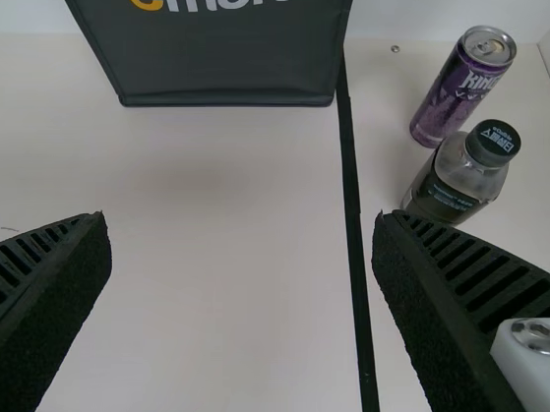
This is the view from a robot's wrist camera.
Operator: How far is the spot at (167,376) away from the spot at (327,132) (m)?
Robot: about 0.347m
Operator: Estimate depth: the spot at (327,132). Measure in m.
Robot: about 0.516m
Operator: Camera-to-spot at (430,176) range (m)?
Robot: about 0.379m
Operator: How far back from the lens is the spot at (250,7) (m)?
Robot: about 0.365m
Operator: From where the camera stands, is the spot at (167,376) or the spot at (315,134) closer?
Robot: the spot at (167,376)
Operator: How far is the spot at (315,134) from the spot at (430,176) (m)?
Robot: about 0.180m
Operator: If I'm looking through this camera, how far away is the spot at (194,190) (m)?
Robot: about 0.475m
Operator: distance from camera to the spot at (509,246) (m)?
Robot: about 0.460m
